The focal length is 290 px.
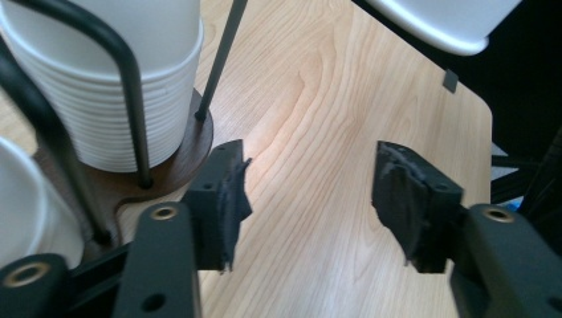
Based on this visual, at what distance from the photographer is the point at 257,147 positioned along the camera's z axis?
236 millimetres

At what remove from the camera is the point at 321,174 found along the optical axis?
248 millimetres

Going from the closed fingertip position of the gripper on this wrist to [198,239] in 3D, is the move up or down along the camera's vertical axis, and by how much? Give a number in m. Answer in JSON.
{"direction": "down", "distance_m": 0.020}

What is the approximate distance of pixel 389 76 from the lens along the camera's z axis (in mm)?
357

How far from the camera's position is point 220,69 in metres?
0.17

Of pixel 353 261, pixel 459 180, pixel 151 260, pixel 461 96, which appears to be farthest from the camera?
pixel 461 96

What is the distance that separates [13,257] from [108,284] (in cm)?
4.8

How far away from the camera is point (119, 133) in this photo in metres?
0.14

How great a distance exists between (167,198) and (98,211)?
6.6 centimetres

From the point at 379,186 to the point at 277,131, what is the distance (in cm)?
15.6

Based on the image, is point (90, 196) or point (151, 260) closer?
point (151, 260)

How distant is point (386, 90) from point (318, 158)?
5.89 inches

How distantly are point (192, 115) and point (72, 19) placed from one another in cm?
13.5

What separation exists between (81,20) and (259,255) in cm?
16.1

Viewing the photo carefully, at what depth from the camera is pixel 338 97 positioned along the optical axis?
30.2 cm

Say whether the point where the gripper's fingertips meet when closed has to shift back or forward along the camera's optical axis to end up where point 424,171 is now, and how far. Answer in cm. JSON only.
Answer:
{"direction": "back", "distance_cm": 2.9}

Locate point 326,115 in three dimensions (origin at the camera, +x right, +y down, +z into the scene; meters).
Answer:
(0.045, -0.042, 0.283)

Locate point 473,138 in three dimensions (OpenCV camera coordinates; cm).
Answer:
(24.7, -2.7, 36.6)

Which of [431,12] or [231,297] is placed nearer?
[431,12]

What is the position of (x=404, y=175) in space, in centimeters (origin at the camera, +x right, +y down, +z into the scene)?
(3.7, 0.5, 8.6)

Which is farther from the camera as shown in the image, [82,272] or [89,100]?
[89,100]

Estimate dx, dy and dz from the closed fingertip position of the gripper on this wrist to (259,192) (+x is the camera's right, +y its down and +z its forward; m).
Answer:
(-0.026, 0.023, 0.106)

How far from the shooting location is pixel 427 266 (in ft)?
0.27

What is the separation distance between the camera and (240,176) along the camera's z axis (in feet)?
0.32

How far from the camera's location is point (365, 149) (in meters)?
0.28

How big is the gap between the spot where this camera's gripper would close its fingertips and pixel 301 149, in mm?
142

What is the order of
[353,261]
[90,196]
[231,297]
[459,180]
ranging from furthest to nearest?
[459,180]
[353,261]
[231,297]
[90,196]
